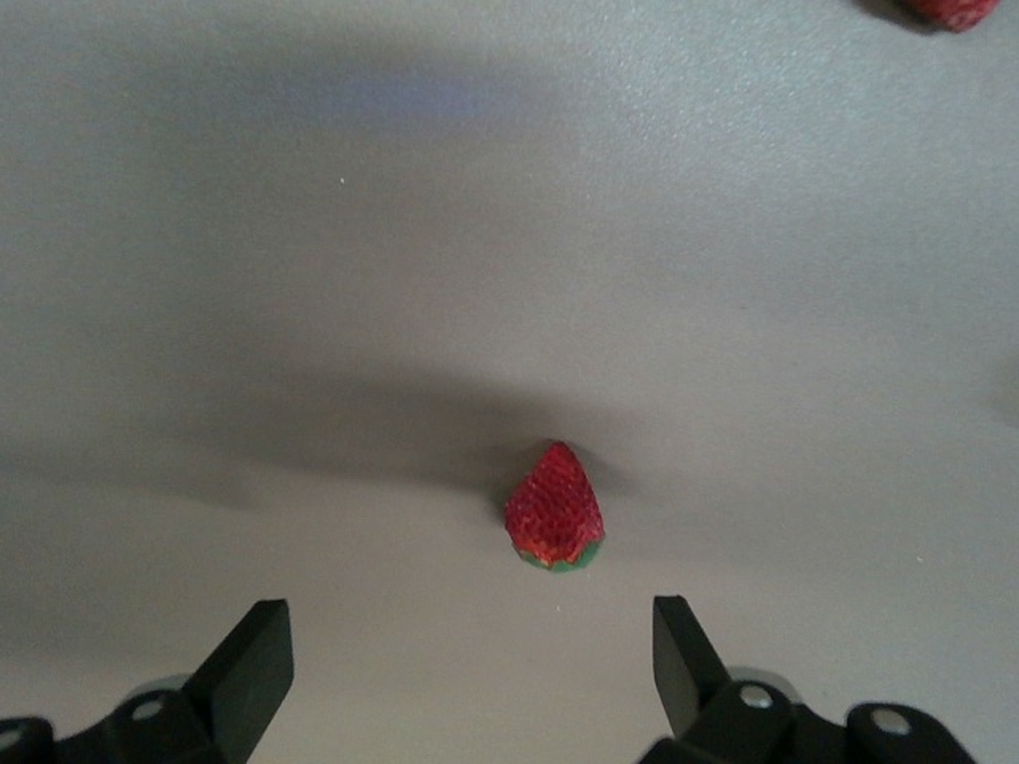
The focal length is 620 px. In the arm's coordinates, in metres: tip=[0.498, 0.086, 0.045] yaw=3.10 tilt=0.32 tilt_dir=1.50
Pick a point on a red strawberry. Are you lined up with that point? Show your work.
Red strawberry: pixel (553, 518)
Spot straight below the gripper: (481, 494)
Gap right in the image ≈ 0.023 m
Gap up in the image ≈ 0.007 m (measured in the arm's xy plane; from this camera angle, the point appears below the landing spot)
Image right, in the arm's axes = (cos(yaw), sin(yaw)) = (cos(3.10), sin(3.10)) = (-0.999, 0.042)
Image up, in the arm's axes = (-sin(yaw), cos(yaw)) = (-0.042, -0.999)
Move = gap right * image right + gap up * image up = 0.023 * (-0.999, 0.042) + 0.007 * (-0.042, -0.999) = (-0.023, -0.006) m
Goal = tip + move = (0.498, 0.086) + (-0.023, -0.006) = (0.475, 0.080) m
Distance to move = sqrt((-0.023)^2 + (-0.006)^2) = 0.024 m
Lined up (within 0.02 m)? 0.024 >= 0.02, so no
